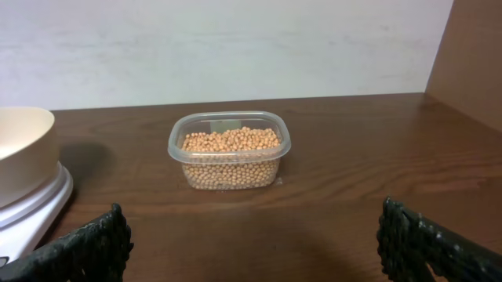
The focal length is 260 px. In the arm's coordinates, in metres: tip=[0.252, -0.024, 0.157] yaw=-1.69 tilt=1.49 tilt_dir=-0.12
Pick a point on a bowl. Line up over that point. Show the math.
Bowl: at (34, 117)
Where the gripper would land: below the image
Offset right in the image ≈ -0.288 m
Offset up in the image ≈ 0.240 m
Image right, in the arm's axes = (cos(yaw), sin(yaw)) = (cos(-1.69), sin(-1.69)) = (-0.119, -0.993)
Image up, in the arm's axes = (-sin(yaw), cos(yaw)) = (0.993, -0.119)
Move = offset right × image right + offset up × image up = -0.288 × (-0.119, -0.993) + 0.240 × (0.993, -0.119) = (0.273, 0.257) m
Goal = tip + move = (0.252, -0.024) + (0.273, 0.257) = (0.525, 0.233) m
Distance to move = √(0.273² + 0.257²) = 0.375 m
Lined up to begin with (within 0.02 m)? 0.375 ≥ 0.02, so no
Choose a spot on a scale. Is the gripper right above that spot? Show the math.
Scale: at (28, 215)
Where the gripper would land: below the image
Offset right in the image ≈ -0.249 m
Offset up in the image ≈ 0.138 m
Image right, in the arm's axes = (cos(yaw), sin(yaw)) = (cos(-1.69), sin(-1.69)) = (-0.119, -0.993)
Image up, in the arm's axes = (-sin(yaw), cos(yaw)) = (0.993, -0.119)
Move = offset right × image right + offset up × image up = -0.249 × (-0.119, -0.993) + 0.138 × (0.993, -0.119) = (0.167, 0.231) m
Goal = tip + move = (0.252, -0.024) + (0.167, 0.231) = (0.419, 0.207) m
Distance to move = √(0.167² + 0.231²) = 0.285 m
Lined up (within 0.02 m)? 0.285 ≥ 0.02, so no
